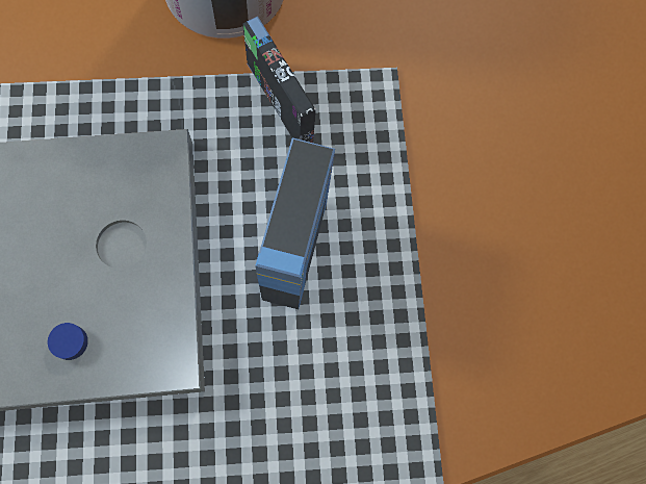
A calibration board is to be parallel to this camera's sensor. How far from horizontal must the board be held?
~16 deg
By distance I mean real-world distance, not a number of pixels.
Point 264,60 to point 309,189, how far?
~8.5 cm
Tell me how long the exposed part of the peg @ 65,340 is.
~0.7 cm
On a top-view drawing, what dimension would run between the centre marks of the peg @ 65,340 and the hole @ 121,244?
~4.9 cm
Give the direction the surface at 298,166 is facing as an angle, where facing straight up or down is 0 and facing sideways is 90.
~0 deg
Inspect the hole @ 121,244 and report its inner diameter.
~2.3 cm
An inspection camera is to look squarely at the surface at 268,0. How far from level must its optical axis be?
~0 deg
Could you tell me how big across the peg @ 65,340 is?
~1.5 cm
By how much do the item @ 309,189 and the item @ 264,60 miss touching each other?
~2.4 cm
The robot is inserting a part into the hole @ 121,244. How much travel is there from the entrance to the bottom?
~0.3 cm
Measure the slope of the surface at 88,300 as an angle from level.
~0 deg
